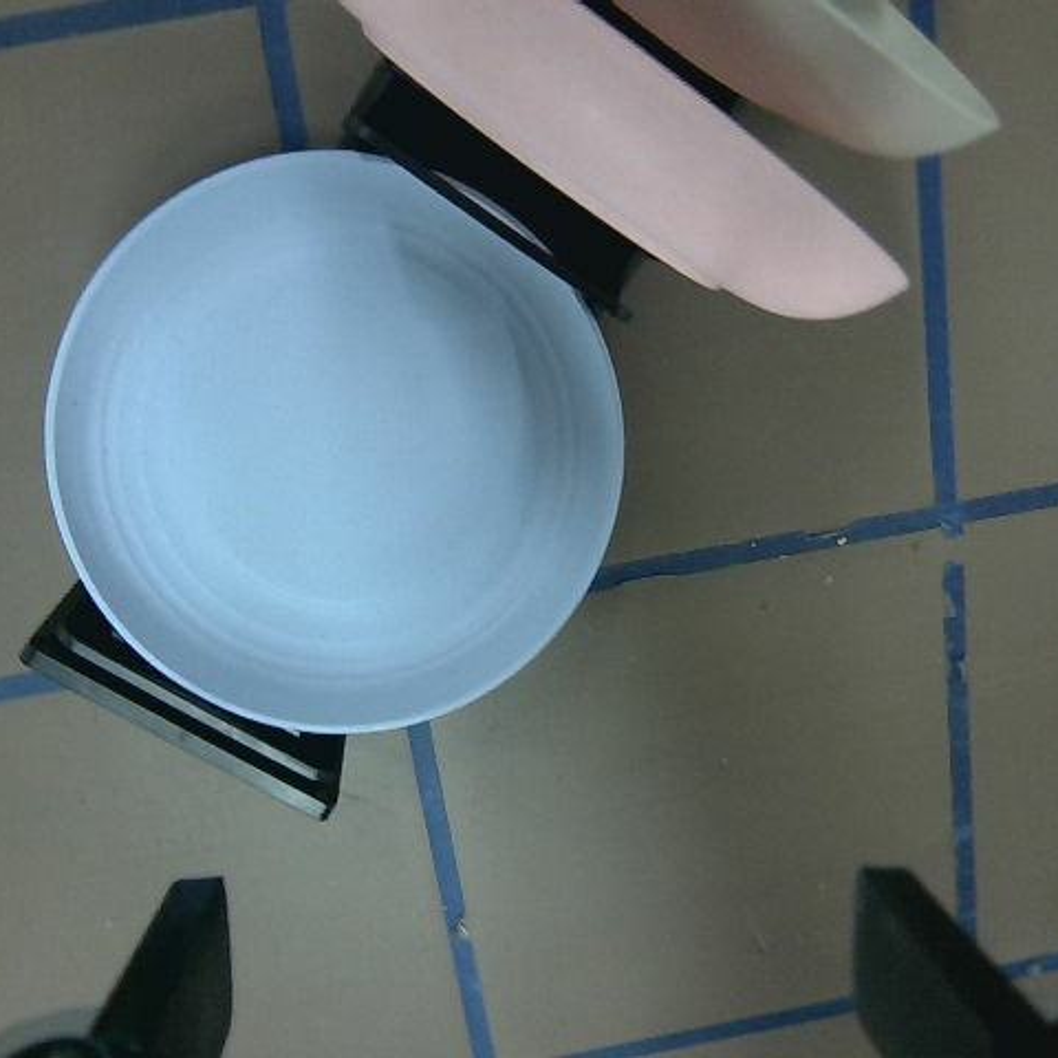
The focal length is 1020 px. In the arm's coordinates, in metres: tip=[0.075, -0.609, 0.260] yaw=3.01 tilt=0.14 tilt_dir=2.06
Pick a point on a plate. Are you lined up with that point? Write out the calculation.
Plate: pixel (338, 424)
Where the gripper would land: (438, 541)
Error right in the picture ~ -0.036 m
Error up in the picture ~ 0.047 m
Picture right, in the arm's axes = (cos(yaw), sin(yaw)) = (cos(3.01), sin(3.01)) = (-0.991, 0.131)
Picture up, in the arm's axes = (-sin(yaw), cos(yaw)) = (-0.131, -0.991)
Move = error right * picture right + error up * picture up = -0.036 * (-0.991, 0.131) + 0.047 * (-0.131, -0.991) = (0.030, -0.051) m
Goal = tip + move = (0.075, -0.609) + (0.030, -0.051) = (0.105, -0.660) m
Length of the move = sqrt(0.030**2 + (-0.051)**2) = 0.059 m
Lined up (within 0.02 m)? 0.059 >= 0.02, so no
